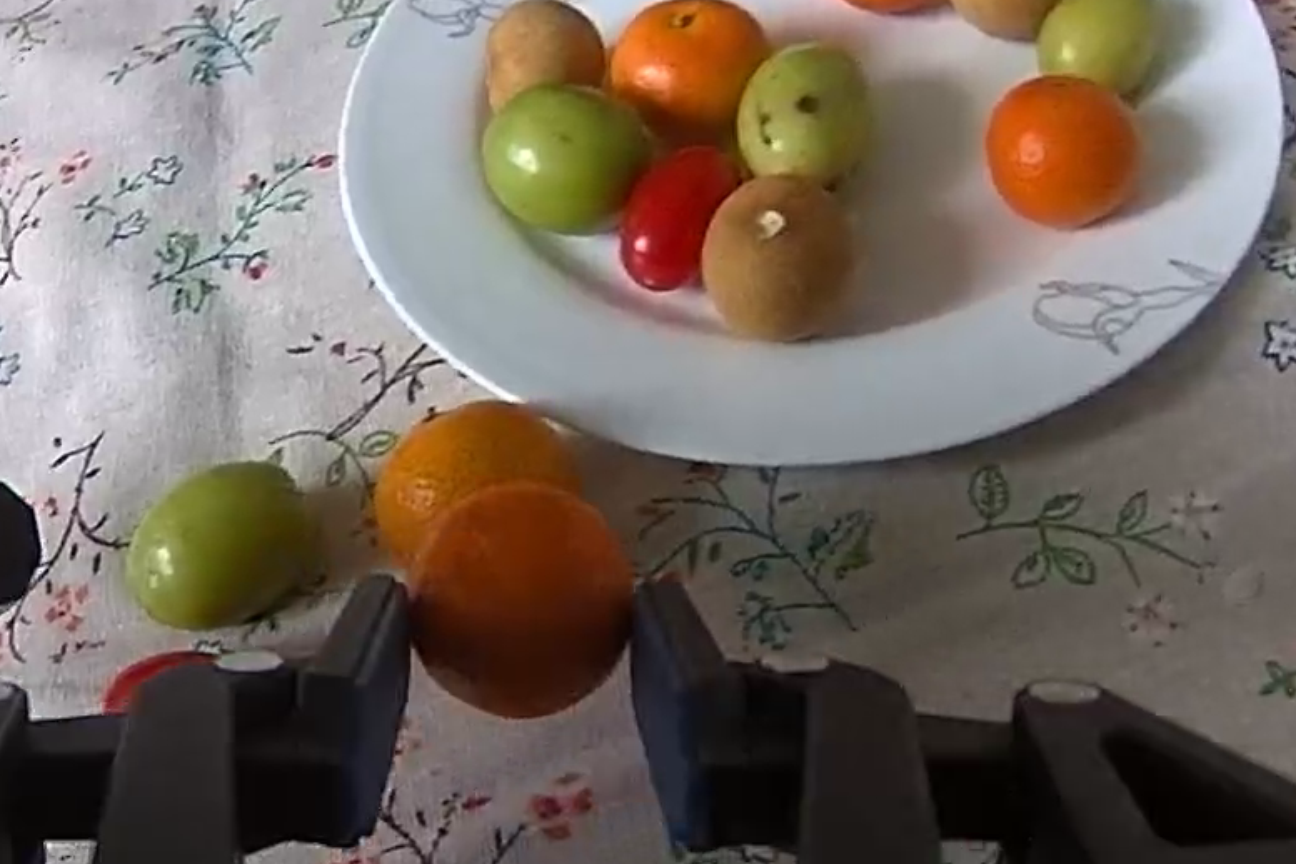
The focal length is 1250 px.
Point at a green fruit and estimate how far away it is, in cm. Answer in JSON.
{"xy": [217, 542], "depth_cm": 20.7}
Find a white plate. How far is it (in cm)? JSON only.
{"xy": [1165, 231], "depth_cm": 20.5}
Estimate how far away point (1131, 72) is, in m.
0.225
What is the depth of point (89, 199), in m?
0.305
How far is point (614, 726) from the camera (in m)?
0.189
